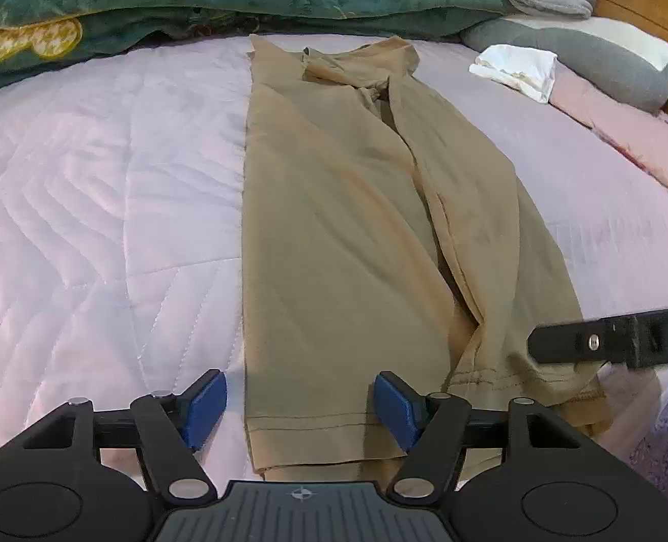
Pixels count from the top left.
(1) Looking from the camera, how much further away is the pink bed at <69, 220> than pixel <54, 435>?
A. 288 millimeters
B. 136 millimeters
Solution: B. 136 millimeters
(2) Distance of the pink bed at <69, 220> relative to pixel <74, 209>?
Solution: 14 millimeters
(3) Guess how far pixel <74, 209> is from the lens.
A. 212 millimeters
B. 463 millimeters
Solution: A. 212 millimeters
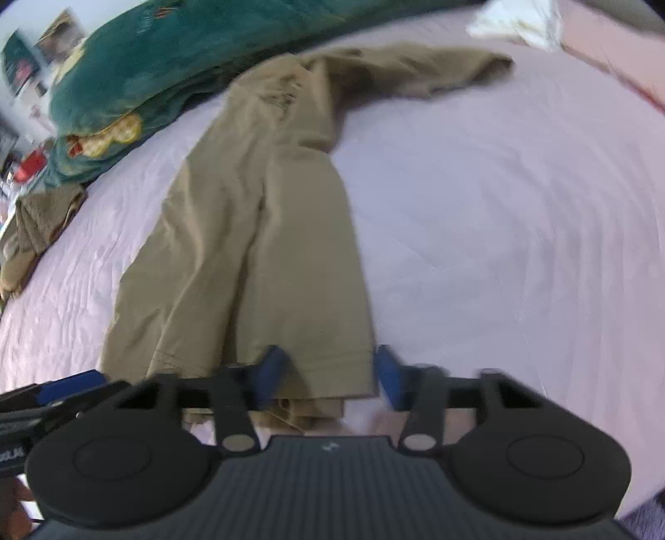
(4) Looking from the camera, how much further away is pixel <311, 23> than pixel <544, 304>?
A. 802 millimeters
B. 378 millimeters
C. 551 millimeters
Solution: B. 378 millimeters
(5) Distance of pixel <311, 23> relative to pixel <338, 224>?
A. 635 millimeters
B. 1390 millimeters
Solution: A. 635 millimeters
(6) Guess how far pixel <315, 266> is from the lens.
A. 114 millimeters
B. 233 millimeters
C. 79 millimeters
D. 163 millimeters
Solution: D. 163 millimeters
